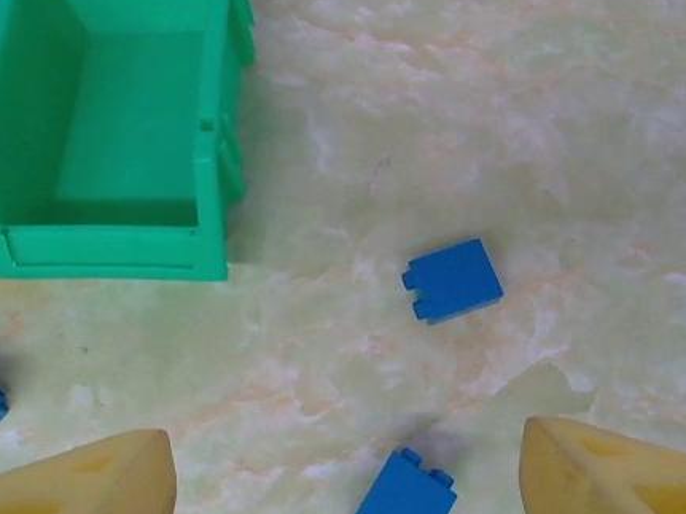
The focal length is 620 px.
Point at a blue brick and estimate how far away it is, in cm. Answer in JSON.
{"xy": [454, 280], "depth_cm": 30.7}
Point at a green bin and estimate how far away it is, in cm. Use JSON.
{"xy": [97, 153], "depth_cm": 36.0}
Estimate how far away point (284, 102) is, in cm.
36.9
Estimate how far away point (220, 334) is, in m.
0.319
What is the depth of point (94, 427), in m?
0.305
